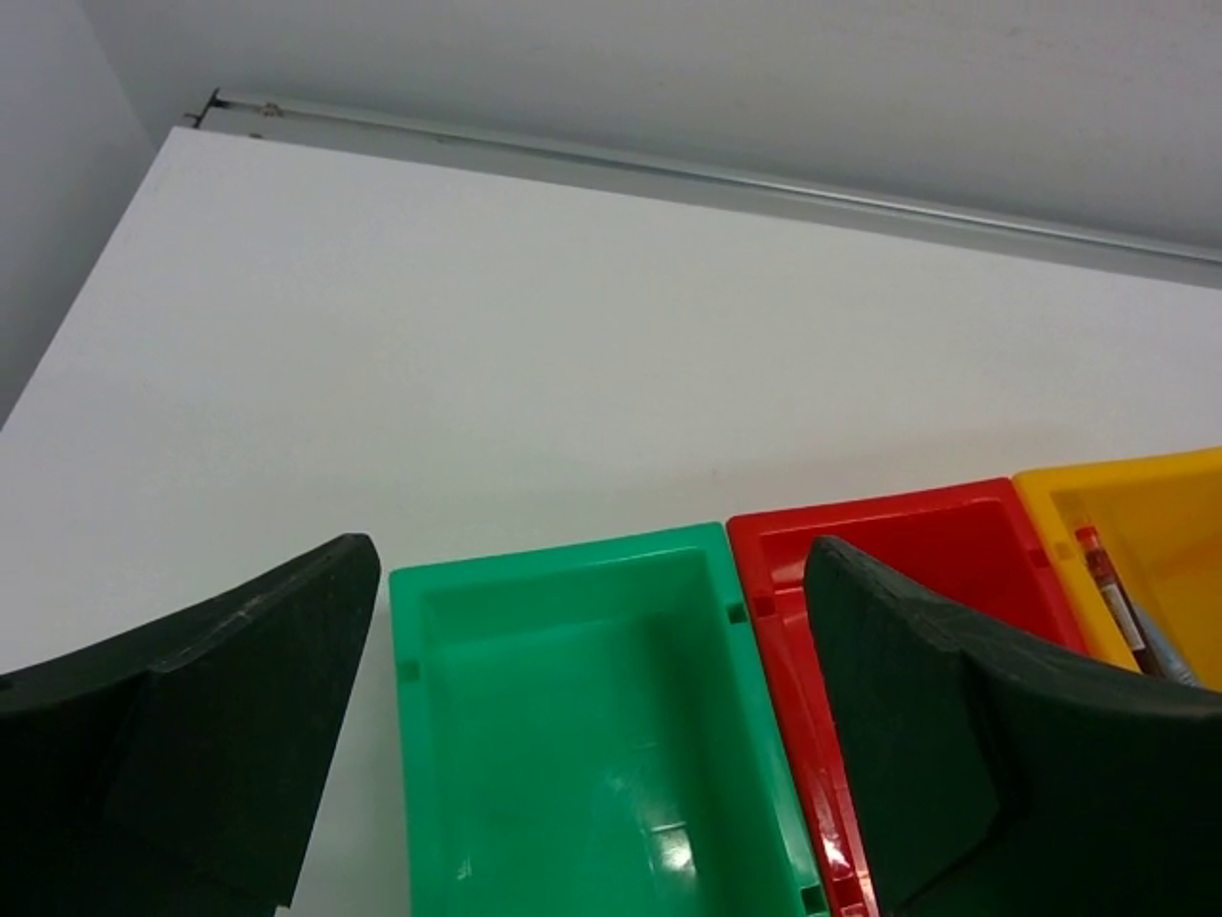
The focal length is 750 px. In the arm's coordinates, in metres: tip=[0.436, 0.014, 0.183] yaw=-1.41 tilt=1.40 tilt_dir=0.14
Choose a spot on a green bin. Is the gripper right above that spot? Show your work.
Green bin: pixel (554, 765)
Going straight down, the gripper lands at: (561, 723)
Gap right in the image ≈ -0.003 m
Gap up in the image ≈ -0.016 m
Image right, in the arm's axes = (cos(yaw), sin(yaw)) = (cos(-1.41), sin(-1.41)) = (0.160, -0.987)
Image up, in the arm's axes = (-sin(yaw), cos(yaw)) = (0.987, 0.160)
Move = gap right × image right + gap up × image up = -0.003 × (0.160, -0.987) + (-0.016) × (0.987, 0.160) = (-0.016, 0.000) m
Goal = tip + move = (0.436, 0.014) + (-0.016, 0.000) = (0.420, 0.014) m
Distance to move = √((-0.016)² + 0.000²) = 0.016 m
Lined up (within 0.02 m)? 0.016 < 0.02, so yes
